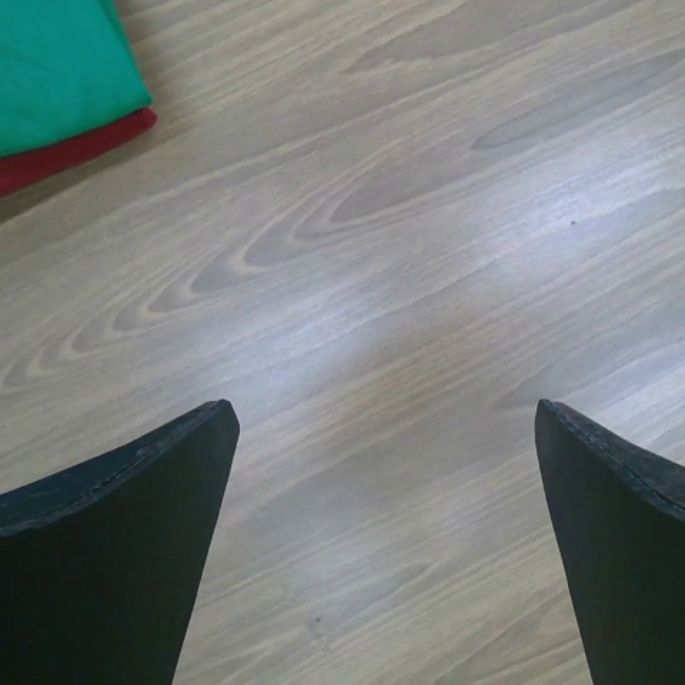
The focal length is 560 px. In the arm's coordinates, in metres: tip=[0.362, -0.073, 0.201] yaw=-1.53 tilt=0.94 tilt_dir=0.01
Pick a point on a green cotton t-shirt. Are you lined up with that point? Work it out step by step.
Green cotton t-shirt: pixel (42, 72)
Where the gripper would land, going straight down: (387, 391)
Gap right in the image ~ -0.161 m
Gap up in the image ~ 0.154 m
Image right, in the arm's axes = (cos(yaw), sin(yaw)) = (cos(-1.53), sin(-1.53)) = (0.041, -0.999)
Image up, in the arm's axes = (-sin(yaw), cos(yaw)) = (0.999, 0.041)
Move = gap right * image right + gap up * image up = -0.161 * (0.041, -0.999) + 0.154 * (0.999, 0.041) = (0.147, 0.167) m
Target = tip + move = (0.362, -0.073) + (0.147, 0.167) = (0.509, 0.094) m
Length of the move = sqrt(0.147**2 + 0.167**2) = 0.222 m
Lined up (within 0.02 m)? 0.222 >= 0.02, so no
